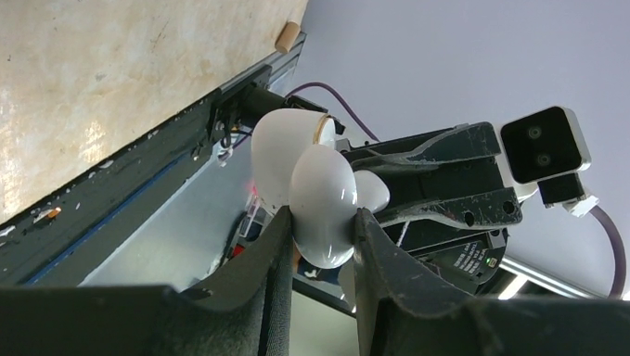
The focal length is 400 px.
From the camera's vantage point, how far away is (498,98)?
30.83 inches

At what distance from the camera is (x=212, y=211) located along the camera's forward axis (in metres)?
0.729

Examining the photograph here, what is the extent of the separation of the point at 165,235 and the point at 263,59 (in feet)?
1.003

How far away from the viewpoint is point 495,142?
0.237m

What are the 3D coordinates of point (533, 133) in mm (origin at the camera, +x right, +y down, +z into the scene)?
(139, -28, 249)

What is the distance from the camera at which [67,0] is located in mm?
220

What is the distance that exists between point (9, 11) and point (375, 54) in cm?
69.5

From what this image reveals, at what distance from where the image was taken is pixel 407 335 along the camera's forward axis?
0.057 meters

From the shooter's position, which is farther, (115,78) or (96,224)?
(96,224)

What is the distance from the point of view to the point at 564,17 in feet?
2.239

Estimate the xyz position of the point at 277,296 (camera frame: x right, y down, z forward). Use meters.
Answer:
(-0.008, 0.025, 0.085)

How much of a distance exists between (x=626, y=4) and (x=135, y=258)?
33.43 inches

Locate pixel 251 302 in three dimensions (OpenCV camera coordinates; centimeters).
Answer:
(-1.0, 2.0, 6.6)

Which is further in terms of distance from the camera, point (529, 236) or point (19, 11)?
point (529, 236)

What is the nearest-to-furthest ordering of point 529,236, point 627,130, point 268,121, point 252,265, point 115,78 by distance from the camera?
point 252,265
point 268,121
point 115,78
point 627,130
point 529,236

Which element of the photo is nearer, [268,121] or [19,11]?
[268,121]

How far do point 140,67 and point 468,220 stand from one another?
0.267m

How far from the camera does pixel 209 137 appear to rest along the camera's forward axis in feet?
1.724

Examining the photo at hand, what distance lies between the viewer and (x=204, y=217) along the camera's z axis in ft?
2.261

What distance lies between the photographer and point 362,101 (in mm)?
866

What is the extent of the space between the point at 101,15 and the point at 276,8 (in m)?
0.366

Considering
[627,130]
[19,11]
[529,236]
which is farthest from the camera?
[529,236]
